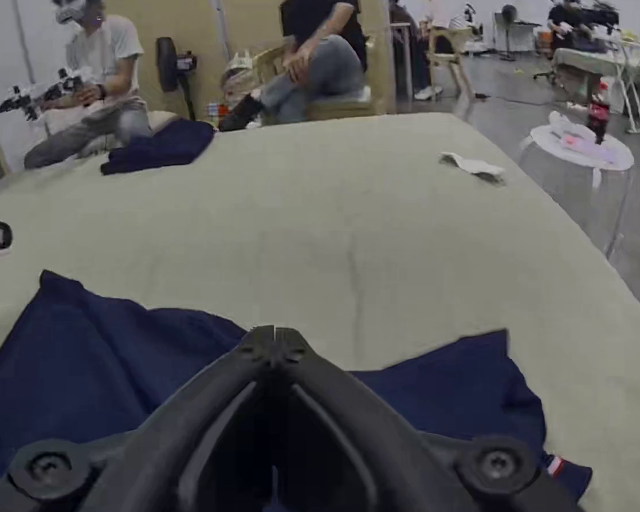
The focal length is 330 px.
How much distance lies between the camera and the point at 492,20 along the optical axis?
17.064ft

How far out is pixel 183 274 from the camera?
41.0 centimetres

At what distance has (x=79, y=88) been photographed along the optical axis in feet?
2.758

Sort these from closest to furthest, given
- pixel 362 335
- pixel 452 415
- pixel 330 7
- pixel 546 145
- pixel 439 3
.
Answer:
pixel 452 415 < pixel 362 335 < pixel 546 145 < pixel 330 7 < pixel 439 3

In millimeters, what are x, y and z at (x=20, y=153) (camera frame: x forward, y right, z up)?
(1189, -1623, 484)

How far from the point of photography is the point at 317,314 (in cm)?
34.5

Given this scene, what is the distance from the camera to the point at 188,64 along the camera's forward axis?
1.565 meters

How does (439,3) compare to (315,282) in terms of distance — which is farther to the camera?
(439,3)

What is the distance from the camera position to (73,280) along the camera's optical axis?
0.370m

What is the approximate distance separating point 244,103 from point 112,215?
2.753 feet

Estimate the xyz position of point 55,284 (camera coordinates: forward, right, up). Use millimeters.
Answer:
(359, -366, -58)

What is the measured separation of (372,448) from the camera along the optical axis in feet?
0.218

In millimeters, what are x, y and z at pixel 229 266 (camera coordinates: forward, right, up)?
(419, -118, -15)

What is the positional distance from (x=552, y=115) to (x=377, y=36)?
1.138 metres

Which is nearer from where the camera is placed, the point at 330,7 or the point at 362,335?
the point at 362,335

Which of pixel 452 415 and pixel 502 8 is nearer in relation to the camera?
pixel 452 415

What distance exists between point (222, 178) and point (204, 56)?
1.502m

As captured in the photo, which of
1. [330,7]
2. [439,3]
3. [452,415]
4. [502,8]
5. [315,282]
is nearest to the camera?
[452,415]

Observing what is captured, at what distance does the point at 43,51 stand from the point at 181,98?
989 millimetres

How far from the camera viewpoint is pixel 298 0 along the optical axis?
1.219 metres

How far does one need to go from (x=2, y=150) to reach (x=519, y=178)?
2.049 metres

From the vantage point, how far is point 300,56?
1.030m

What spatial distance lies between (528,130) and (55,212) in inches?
106.07
